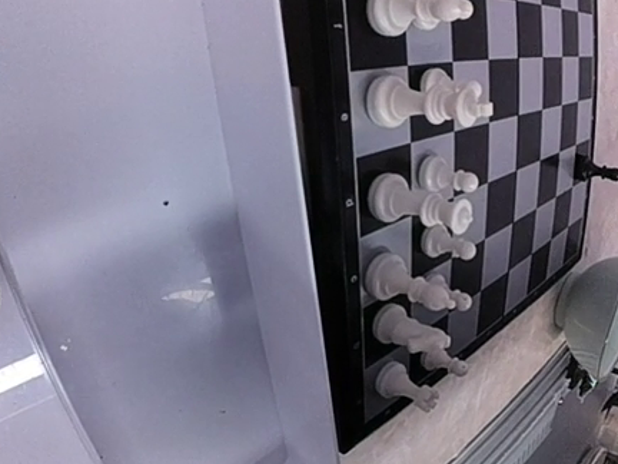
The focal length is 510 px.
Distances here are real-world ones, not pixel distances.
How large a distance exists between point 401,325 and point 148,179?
0.12 m

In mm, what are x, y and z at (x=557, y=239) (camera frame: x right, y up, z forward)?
(180, -4, 338)

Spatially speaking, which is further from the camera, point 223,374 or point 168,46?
point 223,374

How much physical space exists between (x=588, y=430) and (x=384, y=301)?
0.71m

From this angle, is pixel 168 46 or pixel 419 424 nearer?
pixel 168 46

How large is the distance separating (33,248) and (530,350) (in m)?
0.40

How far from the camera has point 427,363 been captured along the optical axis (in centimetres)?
24.4

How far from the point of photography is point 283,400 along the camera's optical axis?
202 millimetres

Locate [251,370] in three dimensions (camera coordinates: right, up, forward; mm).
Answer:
(-23, -55, 195)

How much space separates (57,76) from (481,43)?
0.605 feet

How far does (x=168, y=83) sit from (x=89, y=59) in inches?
1.03

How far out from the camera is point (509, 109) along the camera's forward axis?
249mm

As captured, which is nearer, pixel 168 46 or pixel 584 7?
pixel 168 46

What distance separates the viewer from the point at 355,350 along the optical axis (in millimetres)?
209

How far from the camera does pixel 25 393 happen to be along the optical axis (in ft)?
0.44

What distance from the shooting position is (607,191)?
455mm

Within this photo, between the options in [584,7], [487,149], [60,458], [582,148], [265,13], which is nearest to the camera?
[265,13]

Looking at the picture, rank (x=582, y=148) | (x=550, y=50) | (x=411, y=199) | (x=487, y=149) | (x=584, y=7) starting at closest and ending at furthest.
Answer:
(x=411, y=199) → (x=487, y=149) → (x=550, y=50) → (x=584, y=7) → (x=582, y=148)

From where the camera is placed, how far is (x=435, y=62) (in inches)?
7.91

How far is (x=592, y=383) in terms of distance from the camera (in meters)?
0.60

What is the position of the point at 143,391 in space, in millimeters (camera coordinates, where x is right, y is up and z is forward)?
(-58, -55, 163)

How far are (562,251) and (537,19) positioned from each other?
0.18m

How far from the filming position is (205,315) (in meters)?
0.17
